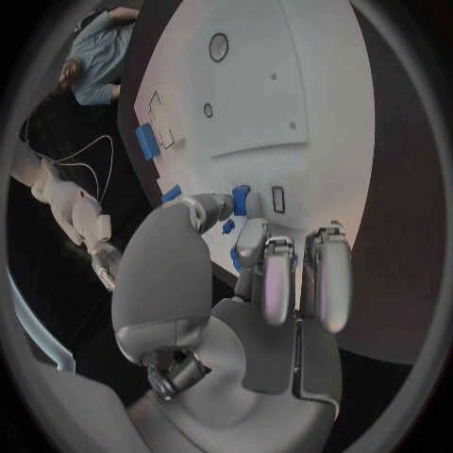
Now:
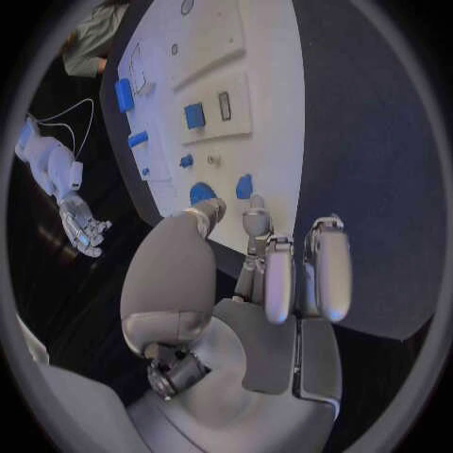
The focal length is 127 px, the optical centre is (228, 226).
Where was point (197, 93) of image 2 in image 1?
[243, 173]
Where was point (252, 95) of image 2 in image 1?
[309, 194]
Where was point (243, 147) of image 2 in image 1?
[293, 235]
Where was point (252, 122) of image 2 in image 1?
[306, 218]
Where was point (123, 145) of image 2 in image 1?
[151, 183]
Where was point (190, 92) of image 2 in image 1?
[233, 168]
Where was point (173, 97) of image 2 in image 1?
[210, 164]
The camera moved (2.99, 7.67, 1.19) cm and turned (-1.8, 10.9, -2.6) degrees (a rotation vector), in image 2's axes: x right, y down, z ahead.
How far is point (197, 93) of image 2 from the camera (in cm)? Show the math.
Same point in image 1: (243, 173)
Lens distortion: too large to triangulate
Depth: about 11.8 cm
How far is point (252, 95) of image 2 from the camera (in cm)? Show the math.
Same point in image 1: (309, 194)
Lens distortion: too large to triangulate
Depth: about 9.6 cm
